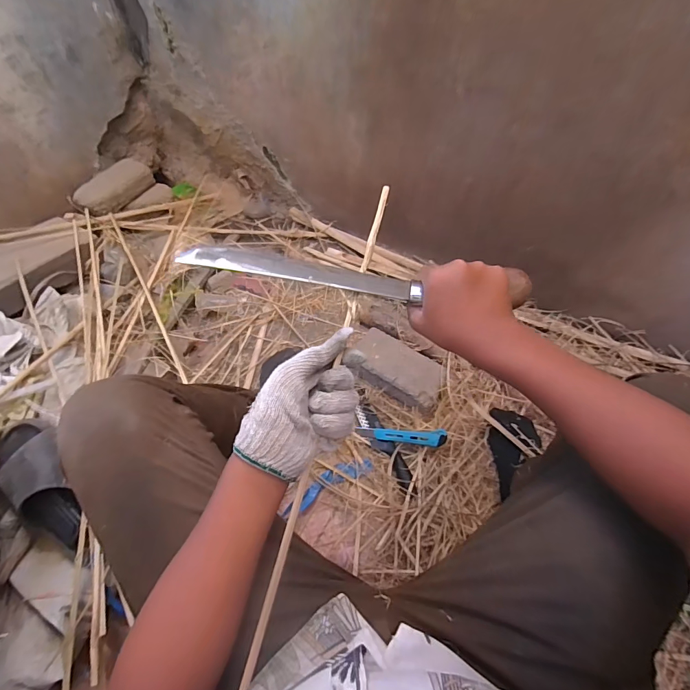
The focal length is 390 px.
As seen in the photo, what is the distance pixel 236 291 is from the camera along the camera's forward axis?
3.392ft

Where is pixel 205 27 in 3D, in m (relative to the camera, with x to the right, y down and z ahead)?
(-0.309, -0.702, 0.861)

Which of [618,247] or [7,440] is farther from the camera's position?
[618,247]

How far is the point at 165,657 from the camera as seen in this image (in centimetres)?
30.1

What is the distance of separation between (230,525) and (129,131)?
124.1cm

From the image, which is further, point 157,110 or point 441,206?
point 157,110

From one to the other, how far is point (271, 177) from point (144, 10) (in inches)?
17.54

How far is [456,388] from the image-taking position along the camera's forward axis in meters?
0.839

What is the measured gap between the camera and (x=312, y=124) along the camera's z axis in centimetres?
90.2

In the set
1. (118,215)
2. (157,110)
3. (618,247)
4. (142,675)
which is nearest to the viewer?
(142,675)

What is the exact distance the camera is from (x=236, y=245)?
1.059 m

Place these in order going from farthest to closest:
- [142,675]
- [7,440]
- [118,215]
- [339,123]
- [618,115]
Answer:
[118,215] > [339,123] > [7,440] > [618,115] > [142,675]

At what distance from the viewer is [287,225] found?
114.8cm

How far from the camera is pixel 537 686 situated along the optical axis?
1.041 ft

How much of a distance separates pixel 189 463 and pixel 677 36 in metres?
0.790

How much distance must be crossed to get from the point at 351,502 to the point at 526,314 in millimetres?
588

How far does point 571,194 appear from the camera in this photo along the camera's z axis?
0.722 m

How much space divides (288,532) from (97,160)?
117.6 cm

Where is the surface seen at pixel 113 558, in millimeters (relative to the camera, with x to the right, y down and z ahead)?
(-225, 207, 379)

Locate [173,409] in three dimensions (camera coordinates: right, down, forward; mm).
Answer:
(-192, 73, 436)

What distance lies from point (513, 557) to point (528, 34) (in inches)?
27.55

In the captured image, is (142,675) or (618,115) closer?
(142,675)

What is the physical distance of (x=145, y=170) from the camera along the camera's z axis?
1090mm
